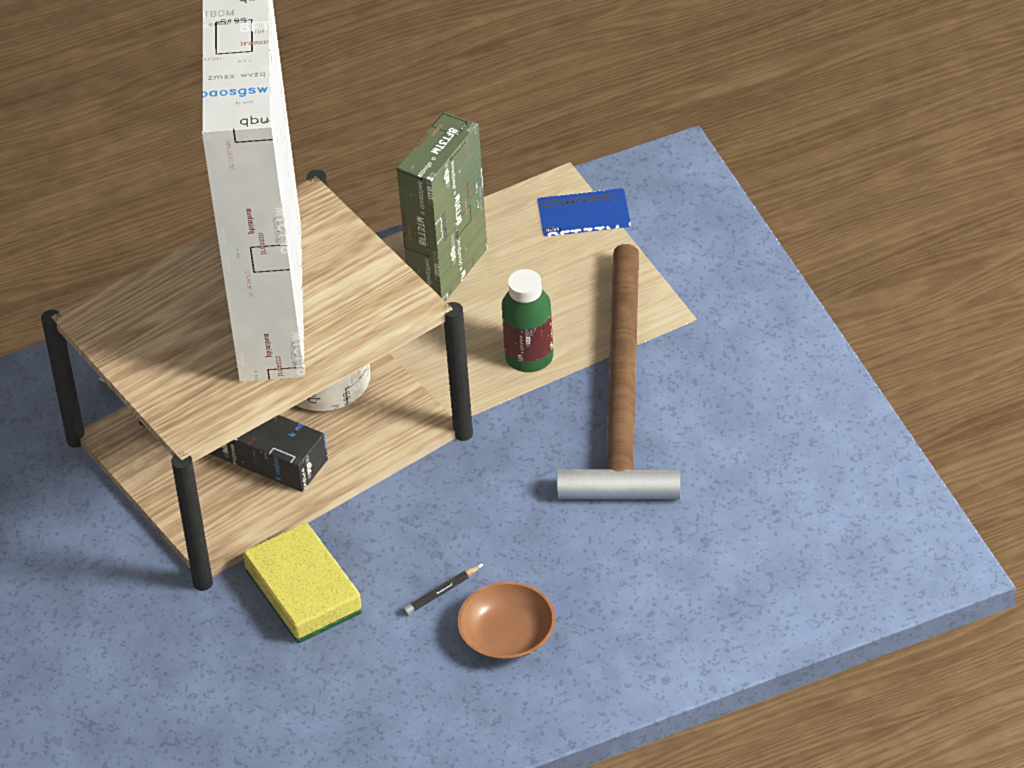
Along the viewing direction, how far away is the box at (253, 186)? -> The box at (253, 186) sits about 2.93 metres away.
Kindly provide the distance between the box at (253, 186) and the hammer at (621, 405). -> I get 0.49 metres.
Where along the depth axis is the pencil at (439, 591), counting from the camera? -> Depth: 3.14 metres.
I need to know which is nearer the camera, the point at (700, 758) or the point at (646, 507). -> The point at (646, 507) is closest.
What distance separates the point at (646, 507) from the pencil at (439, 591)? -> 0.21 metres or so.
Where along the depth axis is the point at (271, 517), counting from the camera? -> About 3.20 metres from the camera.
Find the distance between the point at (485, 248) and the camera. -> 3.42 metres.
Measure how far the point at (269, 575) and the point at (271, 517) are from each other. -> roughly 0.08 metres
